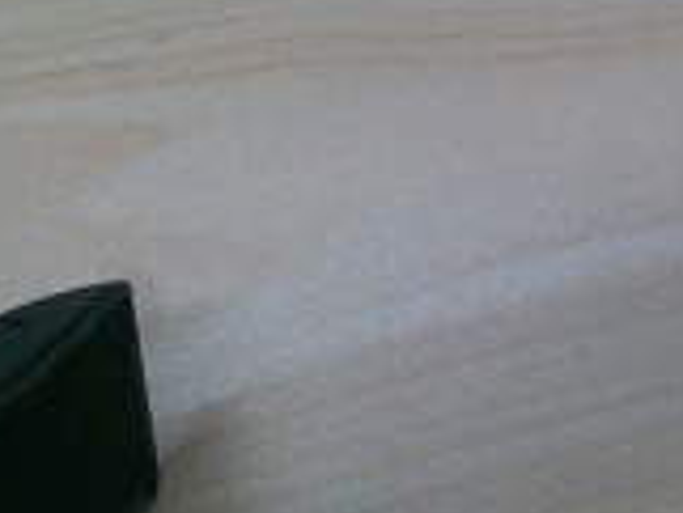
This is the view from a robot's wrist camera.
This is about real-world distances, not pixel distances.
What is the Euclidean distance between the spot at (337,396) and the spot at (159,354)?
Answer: About 2.2 centimeters
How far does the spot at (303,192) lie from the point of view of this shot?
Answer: About 11.8 centimeters
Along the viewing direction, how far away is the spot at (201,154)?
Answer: About 12.4 centimeters
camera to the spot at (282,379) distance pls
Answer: About 10.8 centimeters
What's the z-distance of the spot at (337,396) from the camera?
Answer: About 10.5 centimeters
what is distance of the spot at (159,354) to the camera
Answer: About 11.2 centimeters
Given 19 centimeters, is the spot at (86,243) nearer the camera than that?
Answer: Yes
